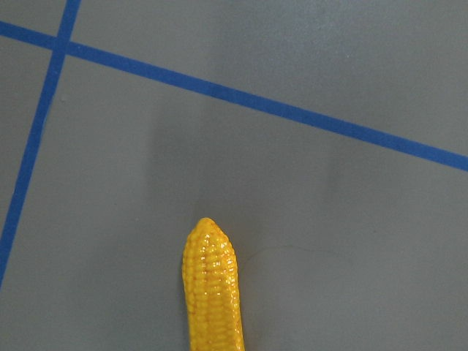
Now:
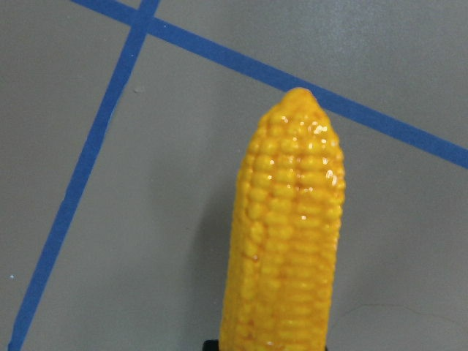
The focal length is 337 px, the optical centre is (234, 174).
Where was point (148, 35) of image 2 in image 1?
[67, 56]
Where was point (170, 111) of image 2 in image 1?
[90, 113]
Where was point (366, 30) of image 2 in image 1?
[235, 34]
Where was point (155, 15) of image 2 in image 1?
[71, 40]
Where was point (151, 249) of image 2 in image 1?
[88, 225]
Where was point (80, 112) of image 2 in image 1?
[20, 122]
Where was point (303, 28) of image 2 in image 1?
[186, 38]
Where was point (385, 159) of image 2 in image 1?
[263, 132]
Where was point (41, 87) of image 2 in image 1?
out of view
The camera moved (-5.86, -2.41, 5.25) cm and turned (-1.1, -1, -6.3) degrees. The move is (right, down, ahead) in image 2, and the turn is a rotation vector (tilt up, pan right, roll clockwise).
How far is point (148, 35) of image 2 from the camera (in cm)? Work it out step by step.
In image 1: (67, 56)
Lens distortion: small
Without the rotation = (67, 56) rotated by (1.1, 1, 6.3) degrees = (87, 32)
Shift in x = 87 − 148 = -61 px
Pixels from centre = 87 − 234 = -147 px
Depth = (focal length × move right − pixels from centre × move ahead) / shift = (337 × (-5.86) − (-147) × 5.25) / (-61) = (-1974.82 − (-771.75)) / (-61) = -1203.07 / (-61) = 19.7 cm
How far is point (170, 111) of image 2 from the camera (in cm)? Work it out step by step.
In image 1: (90, 113)
Lens distortion: small
Without the rotation = (90, 113) rotated by (1.1, 1, 6.3) degrees = (104, 92)
Shift in x = 104 − 170 = -66 px
Pixels from centre = 104 − 234 = -130 px
Depth = (focal length × move right − pixels from centre × move ahead) / shift = (337 × (-5.86) − (-130) × 5.25) / (-66) = (-1974.82 − (-682.5)) / (-66) = -1292.32 / (-66) = 19.6 cm
